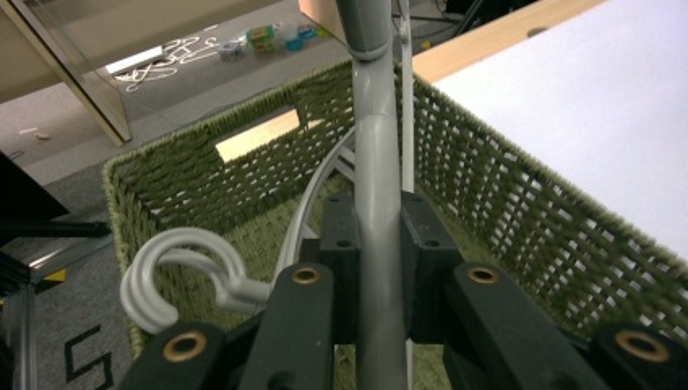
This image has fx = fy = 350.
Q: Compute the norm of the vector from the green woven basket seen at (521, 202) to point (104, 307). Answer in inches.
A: About 47.2in
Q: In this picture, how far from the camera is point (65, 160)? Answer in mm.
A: About 1521mm
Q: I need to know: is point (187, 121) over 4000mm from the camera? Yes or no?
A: No
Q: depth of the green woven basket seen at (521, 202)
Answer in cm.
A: About 24.4cm
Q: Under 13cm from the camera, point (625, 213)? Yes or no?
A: No
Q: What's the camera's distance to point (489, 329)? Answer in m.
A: About 0.057m
